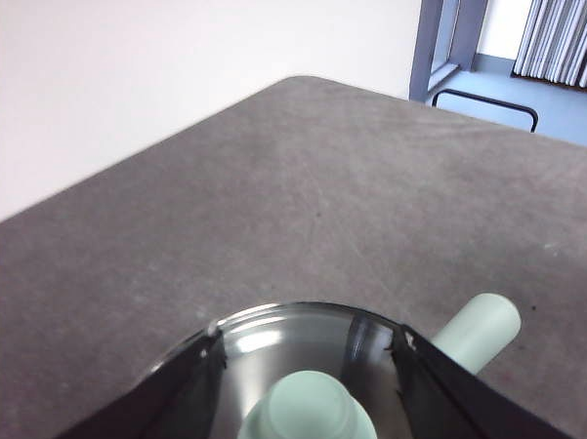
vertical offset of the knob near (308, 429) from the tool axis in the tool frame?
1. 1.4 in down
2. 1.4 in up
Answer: 1
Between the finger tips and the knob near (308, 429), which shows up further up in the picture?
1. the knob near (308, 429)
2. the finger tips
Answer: 2
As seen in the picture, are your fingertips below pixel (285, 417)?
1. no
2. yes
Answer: 1
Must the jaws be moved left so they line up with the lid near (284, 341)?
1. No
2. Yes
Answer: 2
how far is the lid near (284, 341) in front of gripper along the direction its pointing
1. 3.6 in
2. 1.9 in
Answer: 1
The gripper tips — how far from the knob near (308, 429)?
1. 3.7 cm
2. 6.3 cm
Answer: 1
